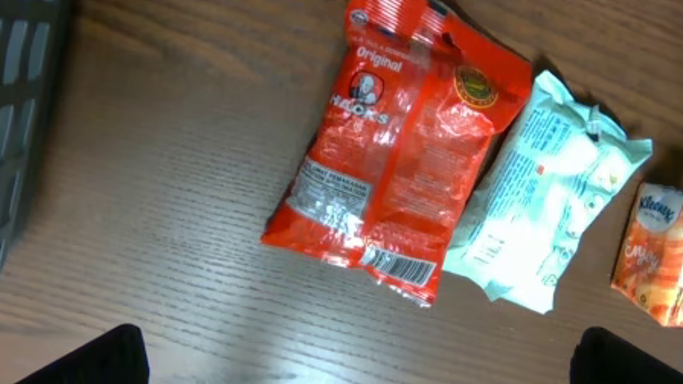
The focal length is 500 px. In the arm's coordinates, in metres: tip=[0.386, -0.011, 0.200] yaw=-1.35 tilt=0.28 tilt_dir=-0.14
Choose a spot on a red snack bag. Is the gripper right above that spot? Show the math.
Red snack bag: at (432, 87)
Spot straight below the gripper: (319, 177)
Offset right in the image ≈ 0.058 m
Offset up in the image ≈ 0.048 m
Image right, in the arm's axes = (cos(yaw), sin(yaw)) = (cos(-1.35), sin(-1.35)) = (0.219, -0.976)
Image up, in the arm's axes = (-sin(yaw), cos(yaw)) = (0.976, 0.219)
Move = offset right * image right + offset up * image up = 0.058 * (0.219, -0.976) + 0.048 * (0.976, 0.219) = (0.060, -0.046) m
Goal = tip + move = (0.386, -0.011) + (0.060, -0.046) = (0.446, -0.057) m
Length of the move = sqrt(0.060^2 + (-0.046)^2) = 0.076 m
Lined up (within 0.02 m)? 0.076 >= 0.02, so no
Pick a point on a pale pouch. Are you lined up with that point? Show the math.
Pale pouch: at (567, 163)
Spot straight below the gripper: (319, 177)
Offset right in the image ≈ 0.142 m
Offset up in the image ≈ 0.006 m
Image right, in the arm's axes = (cos(yaw), sin(yaw)) = (cos(-1.35), sin(-1.35)) = (0.219, -0.976)
Image up, in the arm's axes = (-sin(yaw), cos(yaw)) = (0.976, 0.219)
Move = offset right * image right + offset up * image up = 0.142 * (0.219, -0.976) + 0.006 * (0.976, 0.219) = (0.037, -0.137) m
Goal = tip + move = (0.386, -0.011) + (0.037, -0.137) = (0.423, -0.148) m
Length of the move = sqrt(0.037^2 + (-0.137)^2) = 0.142 m
Lined up (within 0.02 m)? 0.142 >= 0.02, so no
